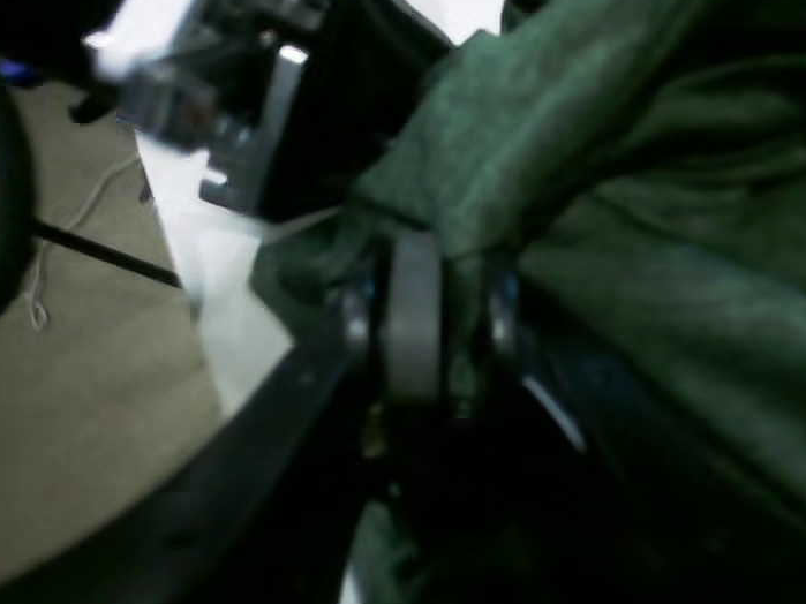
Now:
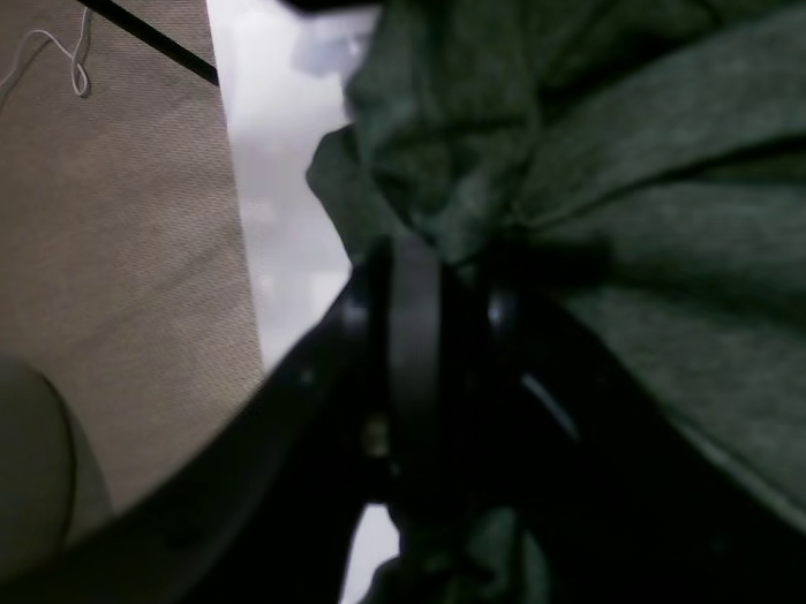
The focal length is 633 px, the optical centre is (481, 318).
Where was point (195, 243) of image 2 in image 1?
[167, 440]
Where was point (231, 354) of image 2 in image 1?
hidden
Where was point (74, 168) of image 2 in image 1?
[40, 397]
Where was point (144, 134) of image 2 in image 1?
[106, 349]
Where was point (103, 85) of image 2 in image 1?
[61, 315]
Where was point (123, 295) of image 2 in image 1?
[101, 509]
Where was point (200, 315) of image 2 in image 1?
hidden
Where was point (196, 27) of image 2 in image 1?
[147, 244]
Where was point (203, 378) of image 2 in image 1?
hidden
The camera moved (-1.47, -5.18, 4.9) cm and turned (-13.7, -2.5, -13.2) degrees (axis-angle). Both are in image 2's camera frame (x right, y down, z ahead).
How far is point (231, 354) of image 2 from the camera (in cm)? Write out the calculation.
Same point in image 1: hidden, so can't triangulate
Depth by eye ≈ 104.1 cm
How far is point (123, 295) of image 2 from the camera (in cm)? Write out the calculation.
Same point in image 1: (101, 509)
Lens distortion: small
With the camera's turn undone = (101, 509) rotated by (13.7, 2.5, 13.2) degrees = (132, 268)
Disparity in y = 268 - 295 = -27 px
Pixels from centre = 268 - 318 = -50 px
Depth = (focal length · move down - pixels from centre · move ahead) / disparity = (633 · (-5.18) - (-50) · 4.9) / (-27) = (-3278.94 - (-245)) / (-27) = -3033.94 / (-27) = 112.4 cm
